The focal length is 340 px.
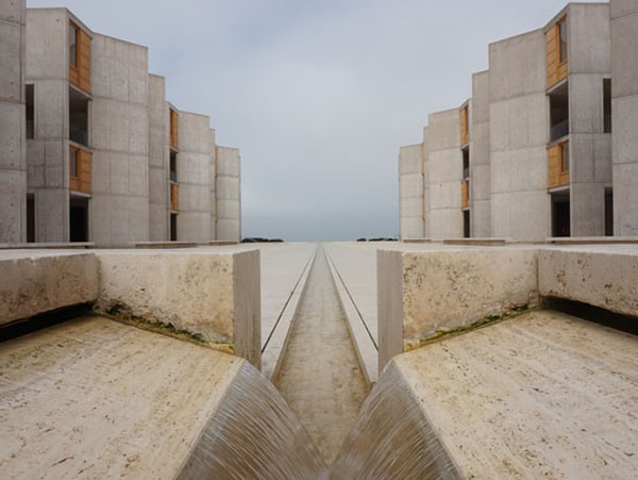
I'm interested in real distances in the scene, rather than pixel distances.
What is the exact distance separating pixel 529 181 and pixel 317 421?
696 inches

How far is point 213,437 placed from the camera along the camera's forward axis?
1.70m

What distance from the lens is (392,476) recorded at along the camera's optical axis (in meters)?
1.77

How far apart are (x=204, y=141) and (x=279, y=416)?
26.6m

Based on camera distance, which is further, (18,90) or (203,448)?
(18,90)

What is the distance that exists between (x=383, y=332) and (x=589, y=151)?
16.3 m

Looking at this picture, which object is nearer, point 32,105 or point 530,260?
point 530,260

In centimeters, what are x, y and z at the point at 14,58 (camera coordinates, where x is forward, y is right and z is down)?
(1065, -960, -573)

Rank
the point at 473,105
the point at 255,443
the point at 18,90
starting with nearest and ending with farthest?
1. the point at 255,443
2. the point at 18,90
3. the point at 473,105

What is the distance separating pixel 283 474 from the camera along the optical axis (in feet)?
6.88

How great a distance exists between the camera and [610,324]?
7.04ft

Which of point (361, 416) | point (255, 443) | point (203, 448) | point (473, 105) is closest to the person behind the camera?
point (203, 448)

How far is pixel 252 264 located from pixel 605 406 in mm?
2598

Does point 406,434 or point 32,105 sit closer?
point 406,434

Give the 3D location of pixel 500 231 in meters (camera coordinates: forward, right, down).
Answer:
(17.67, 9.48, -0.44)

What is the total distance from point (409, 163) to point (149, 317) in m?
34.0

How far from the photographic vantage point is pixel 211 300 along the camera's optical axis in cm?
251

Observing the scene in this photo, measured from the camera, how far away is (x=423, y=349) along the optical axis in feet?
7.80

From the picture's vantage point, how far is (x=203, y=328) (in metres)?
2.52

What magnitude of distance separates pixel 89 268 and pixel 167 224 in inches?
822

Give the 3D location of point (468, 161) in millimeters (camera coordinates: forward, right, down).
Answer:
(24922, 11013, -5800)

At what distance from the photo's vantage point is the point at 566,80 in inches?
585

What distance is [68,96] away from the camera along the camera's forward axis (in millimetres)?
14836
